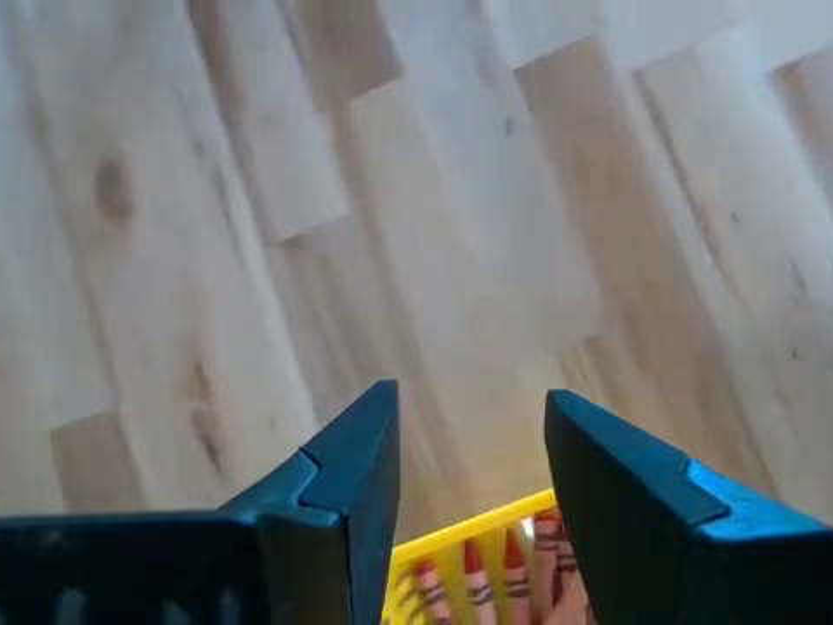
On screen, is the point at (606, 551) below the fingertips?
Yes.
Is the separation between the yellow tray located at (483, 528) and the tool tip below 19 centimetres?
Yes.
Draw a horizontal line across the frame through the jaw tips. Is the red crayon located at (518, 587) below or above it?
Below.
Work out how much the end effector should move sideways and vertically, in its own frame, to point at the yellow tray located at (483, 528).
0.8 centimetres right, 9.7 centimetres down.
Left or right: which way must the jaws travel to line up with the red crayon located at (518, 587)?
right
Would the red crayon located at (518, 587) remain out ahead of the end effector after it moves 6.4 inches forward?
No.
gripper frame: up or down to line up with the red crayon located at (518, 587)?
Down.
